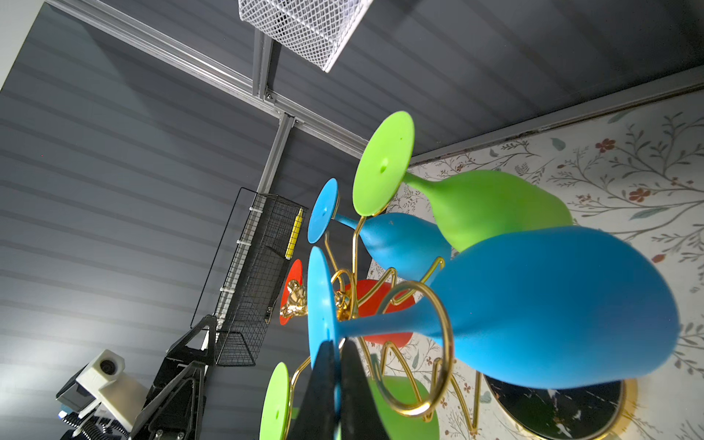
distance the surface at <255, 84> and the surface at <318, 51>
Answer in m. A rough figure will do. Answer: 0.42
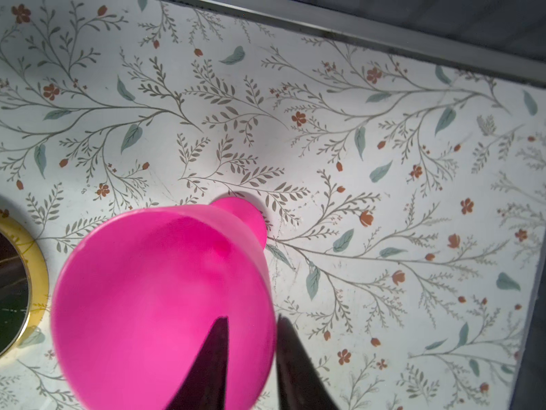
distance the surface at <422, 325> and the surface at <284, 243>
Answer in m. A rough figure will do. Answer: 0.19
